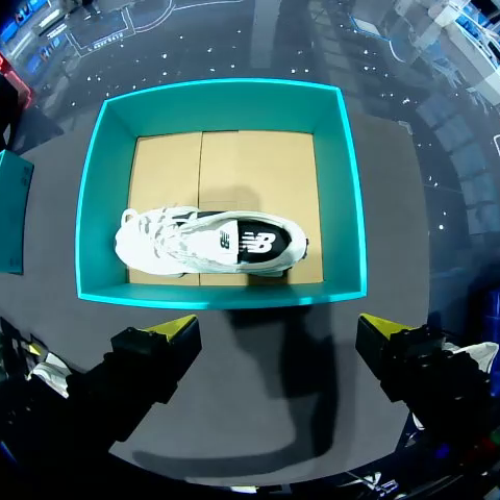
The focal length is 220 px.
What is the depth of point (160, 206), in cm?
34.6
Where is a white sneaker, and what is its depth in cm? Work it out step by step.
Position in the image: (207, 242)
Edge pixels: (211, 211), (211, 273)
Size in the image = 273 - 211 = 62 px
Actual size ≈ 7.6 cm
Distance from the camera = focal length × actual size / size in the image = 220 × 7.6 / 62 = 27.0 cm
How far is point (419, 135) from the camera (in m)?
0.926
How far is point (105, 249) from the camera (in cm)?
26.7
